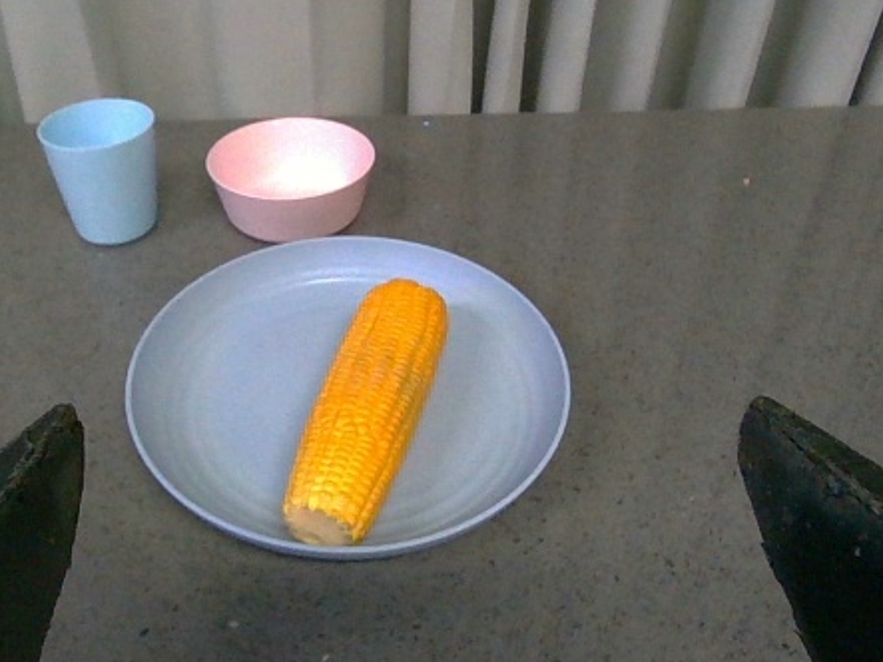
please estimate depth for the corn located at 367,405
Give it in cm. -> 35.4 centimeters
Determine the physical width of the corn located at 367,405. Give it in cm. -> 4.7 centimeters
